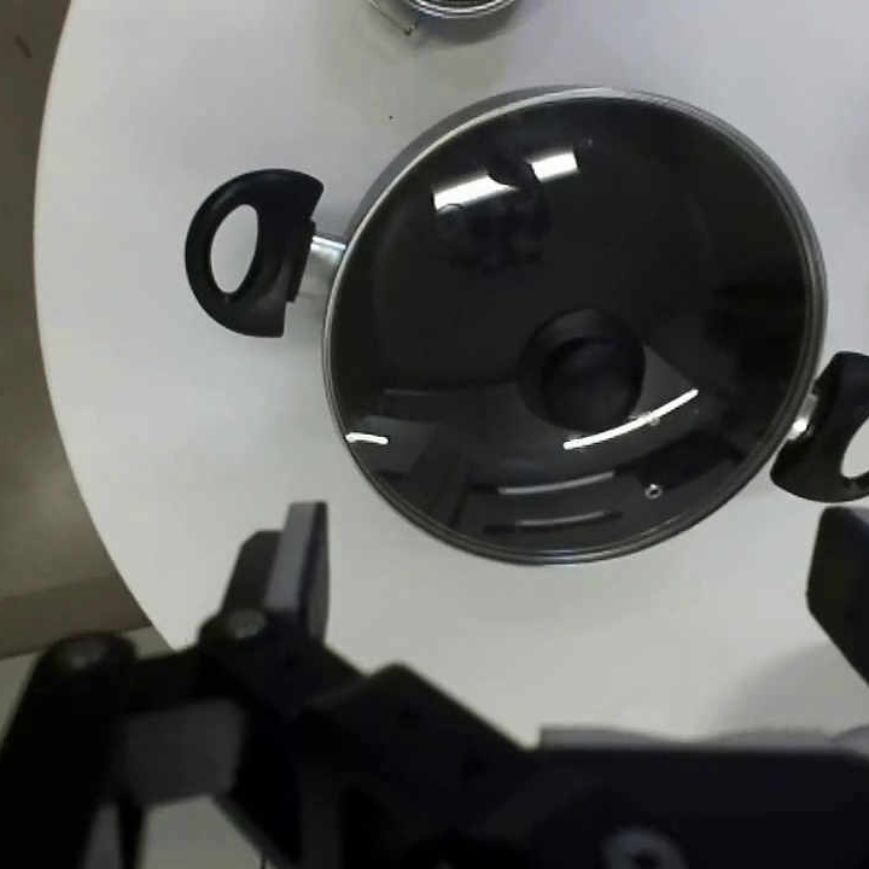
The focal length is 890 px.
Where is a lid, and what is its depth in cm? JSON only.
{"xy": [460, 314], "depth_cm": 51.0}
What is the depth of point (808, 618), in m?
0.66
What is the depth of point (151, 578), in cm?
62.9
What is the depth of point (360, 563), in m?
0.63
